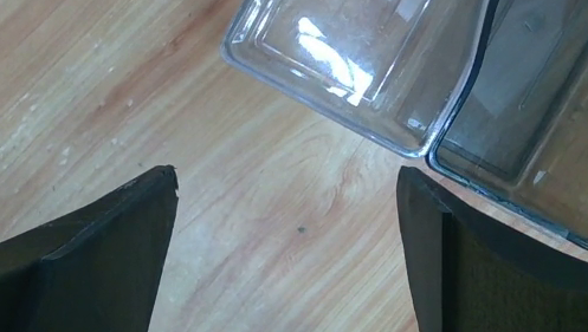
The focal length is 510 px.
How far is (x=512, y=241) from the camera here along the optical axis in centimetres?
9.1

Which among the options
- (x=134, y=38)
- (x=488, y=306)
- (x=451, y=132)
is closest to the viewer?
(x=488, y=306)

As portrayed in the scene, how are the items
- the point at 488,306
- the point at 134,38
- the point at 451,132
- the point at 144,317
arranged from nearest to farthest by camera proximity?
the point at 488,306 → the point at 144,317 → the point at 134,38 → the point at 451,132

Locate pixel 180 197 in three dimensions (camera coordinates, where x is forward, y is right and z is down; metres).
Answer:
(0.243, -0.053, 0.015)

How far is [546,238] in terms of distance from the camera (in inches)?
10.21

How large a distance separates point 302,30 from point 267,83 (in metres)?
0.03

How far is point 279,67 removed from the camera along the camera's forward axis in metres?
0.23

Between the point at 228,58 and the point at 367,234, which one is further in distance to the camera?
the point at 367,234

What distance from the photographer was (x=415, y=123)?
0.24 meters

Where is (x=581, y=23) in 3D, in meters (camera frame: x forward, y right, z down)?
(0.237, 0.139, -0.069)

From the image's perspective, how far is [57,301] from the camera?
83 mm

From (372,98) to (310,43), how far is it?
0.04m

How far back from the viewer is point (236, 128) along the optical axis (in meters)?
0.24

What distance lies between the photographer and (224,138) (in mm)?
238

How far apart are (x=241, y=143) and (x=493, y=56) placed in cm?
12.7

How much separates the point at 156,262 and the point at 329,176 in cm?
12.6

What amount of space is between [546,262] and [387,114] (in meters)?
0.17

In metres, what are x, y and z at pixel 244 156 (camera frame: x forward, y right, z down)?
(0.241, -0.023, -0.005)

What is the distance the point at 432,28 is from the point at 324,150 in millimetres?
77

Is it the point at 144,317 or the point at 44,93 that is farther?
the point at 44,93

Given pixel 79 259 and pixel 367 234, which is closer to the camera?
pixel 79 259

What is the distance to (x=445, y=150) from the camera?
0.25 m

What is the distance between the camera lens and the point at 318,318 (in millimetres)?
264
